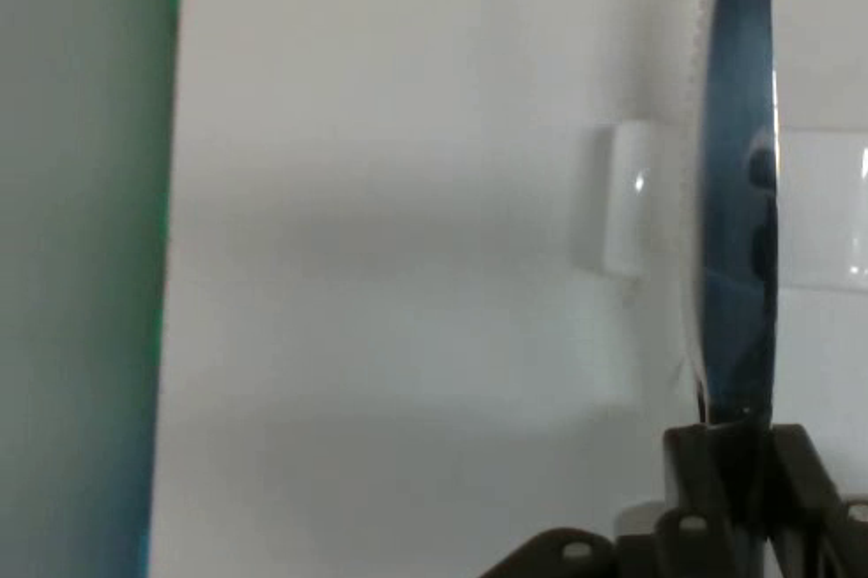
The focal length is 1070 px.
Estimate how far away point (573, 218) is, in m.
0.245
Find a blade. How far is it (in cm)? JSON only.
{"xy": [738, 207], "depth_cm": 17.5}
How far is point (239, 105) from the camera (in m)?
0.254
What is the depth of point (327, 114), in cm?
25.1
